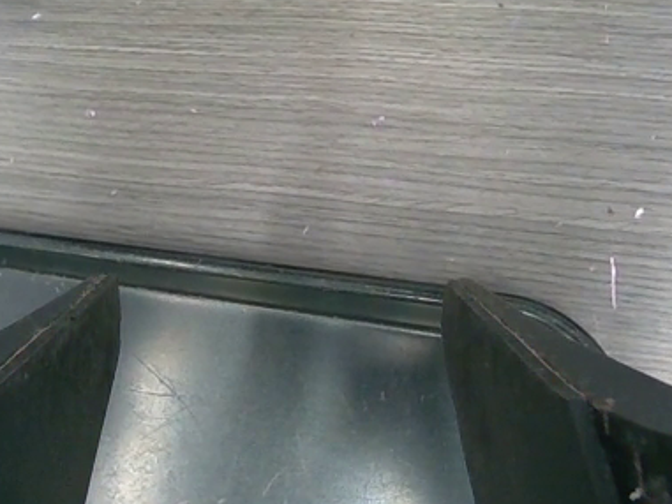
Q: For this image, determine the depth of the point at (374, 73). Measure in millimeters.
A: 256 mm
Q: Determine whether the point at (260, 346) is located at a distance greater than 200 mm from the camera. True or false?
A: True
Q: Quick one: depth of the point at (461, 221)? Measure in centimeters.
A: 24.5 cm
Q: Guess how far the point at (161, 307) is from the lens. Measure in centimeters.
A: 26.0 cm
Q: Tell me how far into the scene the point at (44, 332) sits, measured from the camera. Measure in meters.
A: 0.107 m
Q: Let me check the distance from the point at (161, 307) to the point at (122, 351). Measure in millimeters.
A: 23 mm
